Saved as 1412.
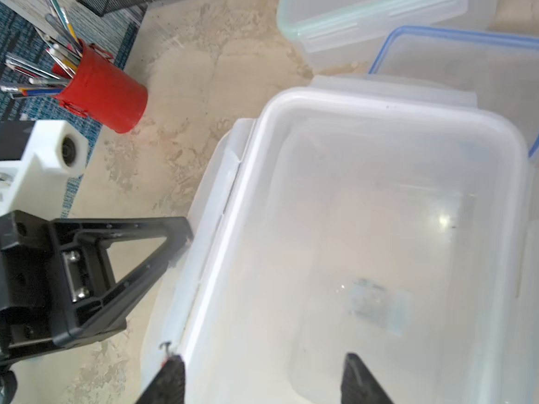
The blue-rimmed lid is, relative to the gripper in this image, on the right.
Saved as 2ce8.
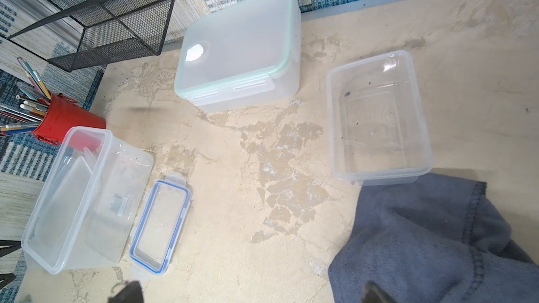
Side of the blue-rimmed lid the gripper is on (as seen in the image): right
